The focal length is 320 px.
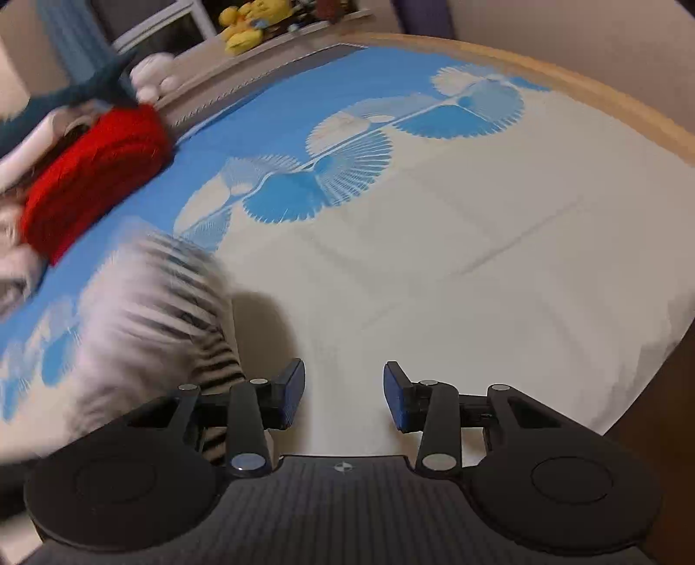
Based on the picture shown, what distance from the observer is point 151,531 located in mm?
34

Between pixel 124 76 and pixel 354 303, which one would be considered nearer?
pixel 354 303

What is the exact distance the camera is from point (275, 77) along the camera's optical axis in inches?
39.72

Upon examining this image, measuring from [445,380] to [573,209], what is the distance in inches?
9.55

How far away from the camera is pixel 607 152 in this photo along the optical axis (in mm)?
314

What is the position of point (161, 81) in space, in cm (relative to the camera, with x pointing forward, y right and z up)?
(100.0, -77.1, 88.9)

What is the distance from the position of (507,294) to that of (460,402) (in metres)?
0.211

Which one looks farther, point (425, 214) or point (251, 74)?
point (251, 74)

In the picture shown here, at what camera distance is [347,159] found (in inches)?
18.74

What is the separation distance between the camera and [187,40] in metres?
1.424

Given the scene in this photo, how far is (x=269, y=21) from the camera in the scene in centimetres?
101.0

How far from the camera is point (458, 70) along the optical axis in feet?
1.921

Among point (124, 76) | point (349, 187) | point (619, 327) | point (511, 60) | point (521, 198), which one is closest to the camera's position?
point (619, 327)

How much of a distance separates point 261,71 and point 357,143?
0.967 metres

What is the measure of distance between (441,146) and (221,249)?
1.145 feet

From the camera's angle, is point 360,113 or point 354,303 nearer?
point 354,303

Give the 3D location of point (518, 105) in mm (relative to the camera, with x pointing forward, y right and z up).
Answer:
(438, 304, 322)

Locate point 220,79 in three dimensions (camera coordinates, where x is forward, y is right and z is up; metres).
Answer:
(1.052, -0.504, 0.863)

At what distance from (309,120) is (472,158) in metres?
0.393

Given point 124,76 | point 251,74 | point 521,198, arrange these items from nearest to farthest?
point 521,198, point 124,76, point 251,74

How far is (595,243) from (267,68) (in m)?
1.341

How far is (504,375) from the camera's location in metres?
0.224

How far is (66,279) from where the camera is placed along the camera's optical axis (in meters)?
0.643
